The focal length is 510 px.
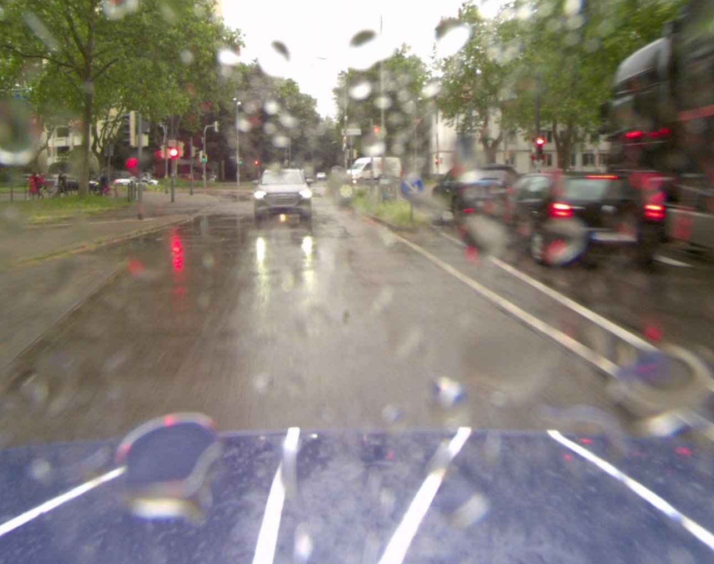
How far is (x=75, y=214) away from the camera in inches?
696

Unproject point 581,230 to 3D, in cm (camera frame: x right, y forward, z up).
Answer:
(302, 742, 77)

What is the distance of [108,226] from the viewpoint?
574 inches

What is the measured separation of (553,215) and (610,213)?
71 centimetres

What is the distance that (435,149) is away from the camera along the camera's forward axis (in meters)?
70.4

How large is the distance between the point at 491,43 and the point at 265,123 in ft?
102

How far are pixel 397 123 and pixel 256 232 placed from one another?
60.3 meters

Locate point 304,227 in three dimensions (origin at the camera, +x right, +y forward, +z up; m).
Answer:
(-1.73, 15.59, 1.71)

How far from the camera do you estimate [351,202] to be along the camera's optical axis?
20.4 metres

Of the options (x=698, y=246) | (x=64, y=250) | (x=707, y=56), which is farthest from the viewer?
(x=64, y=250)

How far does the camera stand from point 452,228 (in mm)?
13834

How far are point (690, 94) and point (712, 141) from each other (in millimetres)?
963

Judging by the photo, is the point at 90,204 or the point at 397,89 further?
the point at 397,89

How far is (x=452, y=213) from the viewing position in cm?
1447

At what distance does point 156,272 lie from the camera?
834cm

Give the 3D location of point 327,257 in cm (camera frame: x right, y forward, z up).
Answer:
(-61, 938, 48)

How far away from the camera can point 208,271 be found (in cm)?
838

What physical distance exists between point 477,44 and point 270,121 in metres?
31.1

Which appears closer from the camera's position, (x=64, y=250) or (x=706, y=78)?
(x=706, y=78)

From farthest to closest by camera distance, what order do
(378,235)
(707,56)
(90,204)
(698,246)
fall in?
(90,204)
(378,235)
(698,246)
(707,56)

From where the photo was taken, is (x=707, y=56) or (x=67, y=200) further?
(x=67, y=200)

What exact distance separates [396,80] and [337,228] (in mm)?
58776

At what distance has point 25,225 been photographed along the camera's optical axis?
560 inches
